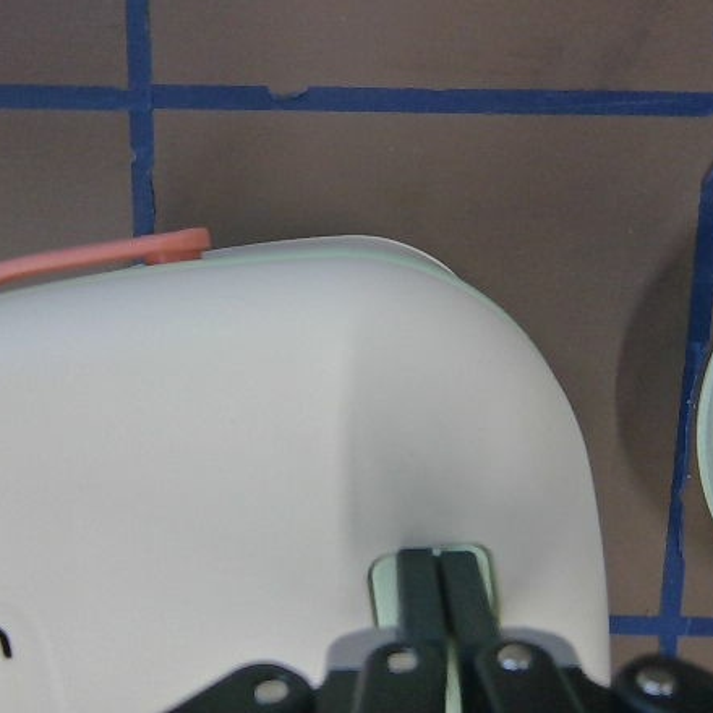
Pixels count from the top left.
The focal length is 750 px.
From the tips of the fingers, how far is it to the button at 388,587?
0.4 inches
